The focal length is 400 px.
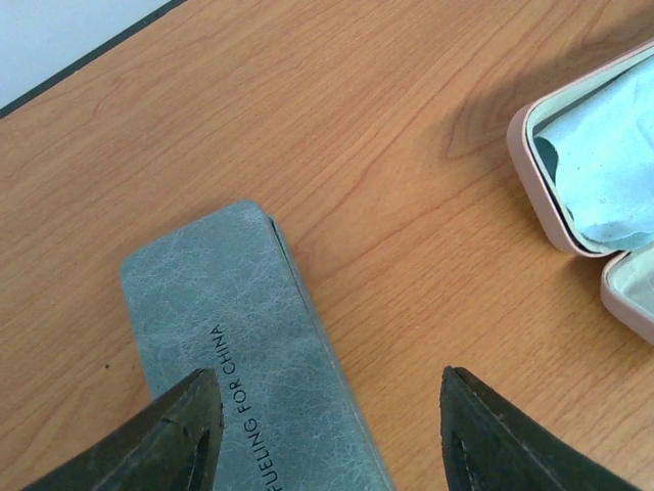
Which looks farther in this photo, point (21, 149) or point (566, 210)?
point (21, 149)

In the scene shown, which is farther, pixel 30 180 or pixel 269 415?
pixel 30 180

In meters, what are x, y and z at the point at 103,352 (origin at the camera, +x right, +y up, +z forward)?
(-0.104, -0.050, 0.187)

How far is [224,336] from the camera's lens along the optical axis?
147 millimetres

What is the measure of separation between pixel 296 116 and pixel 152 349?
13.9 cm

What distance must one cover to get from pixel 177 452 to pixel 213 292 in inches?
3.36

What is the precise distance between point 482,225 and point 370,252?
0.176 ft

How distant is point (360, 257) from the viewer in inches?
7.38

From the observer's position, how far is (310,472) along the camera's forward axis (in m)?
0.129

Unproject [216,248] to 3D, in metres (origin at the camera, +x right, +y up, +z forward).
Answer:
(-0.043, -0.001, 0.159)

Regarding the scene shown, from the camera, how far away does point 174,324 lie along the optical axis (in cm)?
15.1

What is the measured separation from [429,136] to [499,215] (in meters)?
0.053

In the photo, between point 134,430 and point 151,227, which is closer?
point 134,430

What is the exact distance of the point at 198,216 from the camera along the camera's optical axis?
0.206 meters

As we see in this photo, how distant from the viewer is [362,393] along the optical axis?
0.549ft

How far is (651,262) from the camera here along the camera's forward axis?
162mm

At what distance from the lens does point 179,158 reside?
0.219m

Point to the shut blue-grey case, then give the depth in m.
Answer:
(235,307), 0.150 m
